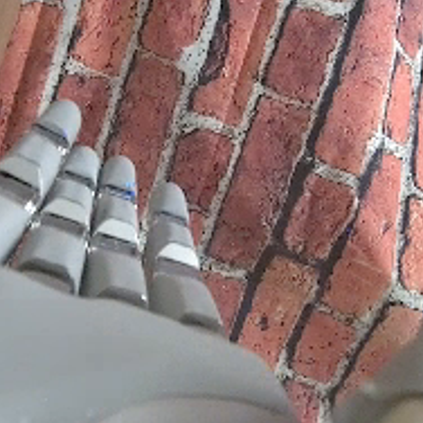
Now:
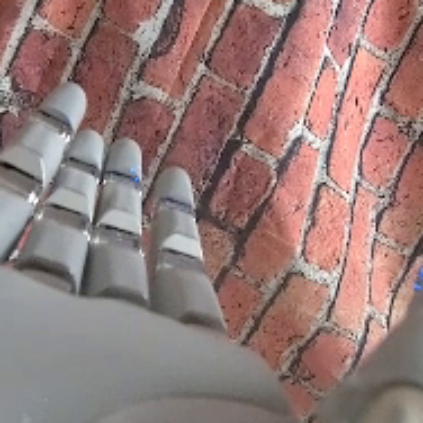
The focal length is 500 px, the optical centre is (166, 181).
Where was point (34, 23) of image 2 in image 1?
[68, 68]
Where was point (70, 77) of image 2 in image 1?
[113, 120]
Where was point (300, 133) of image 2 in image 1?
[380, 143]
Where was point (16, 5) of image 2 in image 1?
[47, 51]
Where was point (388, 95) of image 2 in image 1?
out of view
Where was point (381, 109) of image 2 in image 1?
out of view
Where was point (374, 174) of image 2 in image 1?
out of view
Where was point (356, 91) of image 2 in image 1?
out of view
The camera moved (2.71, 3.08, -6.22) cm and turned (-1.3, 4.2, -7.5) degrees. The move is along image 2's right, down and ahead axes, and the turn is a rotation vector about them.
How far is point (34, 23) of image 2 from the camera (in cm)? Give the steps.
Match in image 1: (68, 68)
Lens distortion: small, but non-square pixels can throw off triangulation
Depth ≈ 58.0 cm
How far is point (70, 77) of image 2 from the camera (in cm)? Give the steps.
Match in image 1: (113, 120)
Lens distortion: small, but non-square pixels can throw off triangulation
Depth ≈ 59.5 cm
